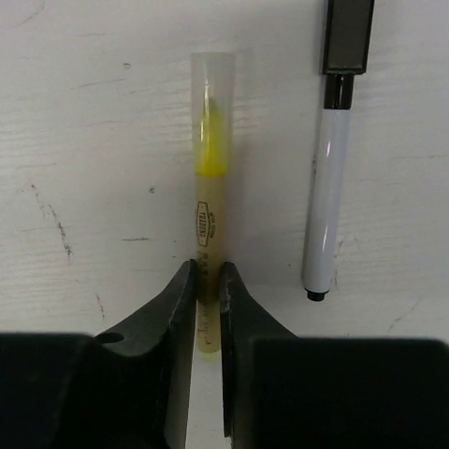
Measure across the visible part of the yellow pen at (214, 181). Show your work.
Real size ≈ 11.6 cm
Opposite edges: (212, 52), (217, 350)
Apparent size = √((217 - 212)² + (350 - 52)²) = 298 px
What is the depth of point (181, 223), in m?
0.14
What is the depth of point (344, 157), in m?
0.13
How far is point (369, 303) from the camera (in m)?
0.15
